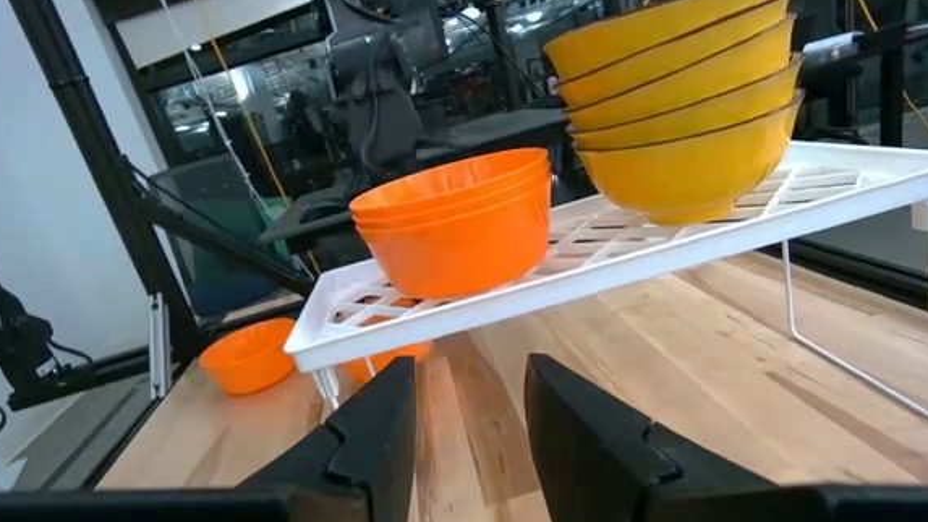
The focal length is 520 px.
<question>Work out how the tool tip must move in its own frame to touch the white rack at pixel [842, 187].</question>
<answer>Right by 22.2 cm / up by 0.7 cm / forward by 19.2 cm.</answer>
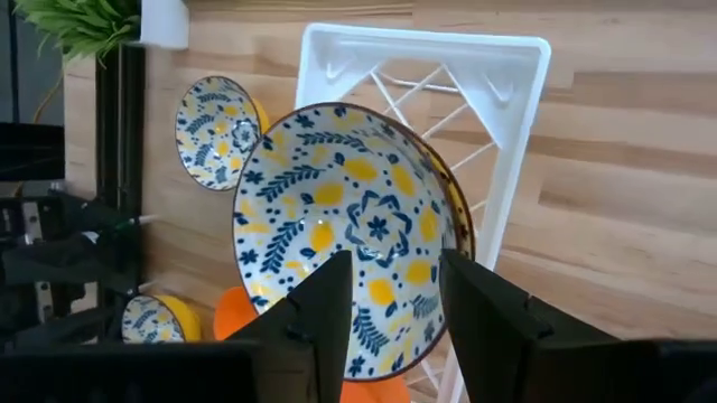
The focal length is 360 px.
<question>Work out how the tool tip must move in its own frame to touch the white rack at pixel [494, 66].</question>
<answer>Right by 5.8 cm / up by 5.6 cm / forward by 10.2 cm.</answer>
